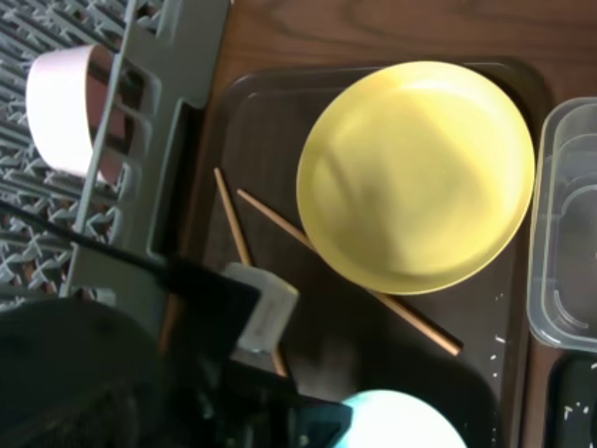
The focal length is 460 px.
**How far are the pincers' tips from the wooden chopstick at pixel <388, 301>? In inches, please. Round it. Leave out the unit.**
11

